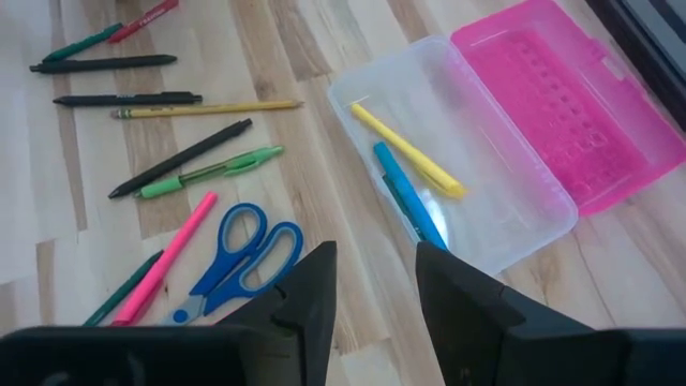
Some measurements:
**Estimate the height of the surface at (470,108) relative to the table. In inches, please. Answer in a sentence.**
The surface at (470,108) is 0.7 inches above the table.

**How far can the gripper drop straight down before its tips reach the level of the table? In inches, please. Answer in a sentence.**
The fingertips are 7.7 inches off the table.

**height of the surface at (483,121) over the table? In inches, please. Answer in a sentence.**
Measured up from the table, the surface at (483,121) is at 0.7 inches.

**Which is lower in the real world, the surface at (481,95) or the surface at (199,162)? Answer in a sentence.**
The one that's lower is the surface at (199,162).

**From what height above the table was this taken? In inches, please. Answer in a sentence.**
The camera is 12.0 inches above the table.

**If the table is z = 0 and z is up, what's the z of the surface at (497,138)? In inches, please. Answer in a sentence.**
Relative to the table, the height of the surface at (497,138) is 0.7 inches.

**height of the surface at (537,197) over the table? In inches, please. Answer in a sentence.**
Relative to the table, the height of the surface at (537,197) is 0.7 inches.

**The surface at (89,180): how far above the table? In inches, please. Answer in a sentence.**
The surface at (89,180) is 0.0 inches above the table.

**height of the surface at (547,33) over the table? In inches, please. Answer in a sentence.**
The surface at (547,33) is 0.9 inches above the table.

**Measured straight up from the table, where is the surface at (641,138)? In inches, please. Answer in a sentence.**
Measured up from the table, the surface at (641,138) is at 0.6 inches.

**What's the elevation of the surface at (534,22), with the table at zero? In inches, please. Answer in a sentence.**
Relative to the table, the height of the surface at (534,22) is 0.9 inches.

